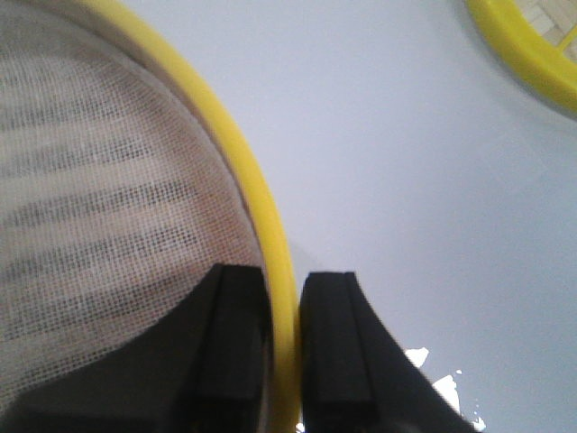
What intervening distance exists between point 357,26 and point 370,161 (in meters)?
0.09

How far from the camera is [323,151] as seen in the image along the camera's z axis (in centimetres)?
25.1

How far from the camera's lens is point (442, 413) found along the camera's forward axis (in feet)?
0.22

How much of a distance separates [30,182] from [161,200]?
46 mm

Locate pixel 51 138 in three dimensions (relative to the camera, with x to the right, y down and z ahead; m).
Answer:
(-0.083, -0.020, 0.156)

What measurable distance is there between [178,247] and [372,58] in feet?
0.60

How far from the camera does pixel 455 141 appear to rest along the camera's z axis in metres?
0.27

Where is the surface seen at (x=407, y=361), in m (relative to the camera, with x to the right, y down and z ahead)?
(0.021, 0.030, 0.080)

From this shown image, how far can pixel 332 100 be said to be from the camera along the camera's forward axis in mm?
261

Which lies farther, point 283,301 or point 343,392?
point 283,301

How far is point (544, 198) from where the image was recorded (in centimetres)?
26.4

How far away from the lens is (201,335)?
8.1cm

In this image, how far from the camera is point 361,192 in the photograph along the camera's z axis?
0.25m

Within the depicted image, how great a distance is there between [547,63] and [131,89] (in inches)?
9.54

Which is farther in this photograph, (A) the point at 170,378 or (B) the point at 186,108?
(B) the point at 186,108

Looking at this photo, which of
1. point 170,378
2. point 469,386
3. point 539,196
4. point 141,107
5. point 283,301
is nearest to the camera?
point 170,378

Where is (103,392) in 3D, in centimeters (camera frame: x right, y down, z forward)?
(-2.6, 2.8, 6.3)

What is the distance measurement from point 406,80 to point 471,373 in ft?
0.55

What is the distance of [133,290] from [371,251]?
135 millimetres

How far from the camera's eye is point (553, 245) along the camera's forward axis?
0.26m

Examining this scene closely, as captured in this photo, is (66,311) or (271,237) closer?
(271,237)

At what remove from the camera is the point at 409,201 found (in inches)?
9.85

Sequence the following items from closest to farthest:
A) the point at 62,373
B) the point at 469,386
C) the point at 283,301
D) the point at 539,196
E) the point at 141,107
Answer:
the point at 283,301
the point at 62,373
the point at 141,107
the point at 469,386
the point at 539,196
